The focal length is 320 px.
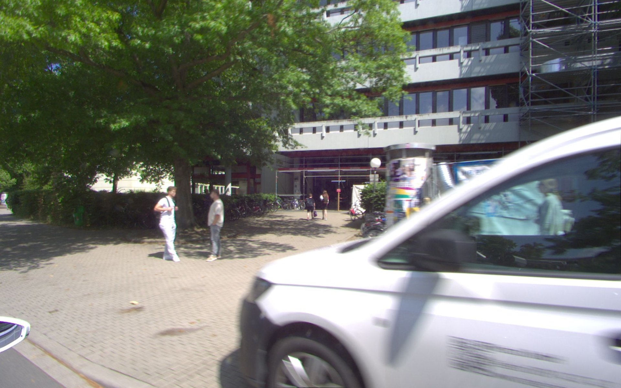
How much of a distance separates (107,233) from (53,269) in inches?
244

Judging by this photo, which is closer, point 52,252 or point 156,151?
point 52,252

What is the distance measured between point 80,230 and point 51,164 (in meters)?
24.3

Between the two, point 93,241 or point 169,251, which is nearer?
point 169,251

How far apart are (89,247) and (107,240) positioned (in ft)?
4.50

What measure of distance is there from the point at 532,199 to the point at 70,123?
10.9 meters

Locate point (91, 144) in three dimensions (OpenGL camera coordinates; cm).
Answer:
(-798, 193, -1152)

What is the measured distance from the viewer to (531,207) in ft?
4.38

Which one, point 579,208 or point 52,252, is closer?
point 579,208

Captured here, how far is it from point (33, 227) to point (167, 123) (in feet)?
37.0

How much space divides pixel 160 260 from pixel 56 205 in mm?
15343

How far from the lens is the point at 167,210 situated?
778 cm

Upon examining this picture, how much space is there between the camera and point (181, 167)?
11.9 metres

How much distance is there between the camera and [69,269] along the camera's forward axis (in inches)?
266

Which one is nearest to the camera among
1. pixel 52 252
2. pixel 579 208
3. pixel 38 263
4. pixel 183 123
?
pixel 579 208

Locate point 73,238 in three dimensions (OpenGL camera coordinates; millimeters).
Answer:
(-8373, -1320, -11186)

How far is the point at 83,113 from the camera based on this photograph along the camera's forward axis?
30.6 feet

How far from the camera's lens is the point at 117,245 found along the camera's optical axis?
9.76 m

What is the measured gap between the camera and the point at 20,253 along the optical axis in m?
8.42

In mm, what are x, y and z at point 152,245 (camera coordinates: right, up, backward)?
(-4818, -1329, -9678)

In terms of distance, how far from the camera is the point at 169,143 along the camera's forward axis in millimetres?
10442

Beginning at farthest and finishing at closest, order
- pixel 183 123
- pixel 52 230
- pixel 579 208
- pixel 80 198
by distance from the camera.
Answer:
pixel 80 198 → pixel 52 230 → pixel 183 123 → pixel 579 208

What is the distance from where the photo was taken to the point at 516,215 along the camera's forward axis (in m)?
1.39
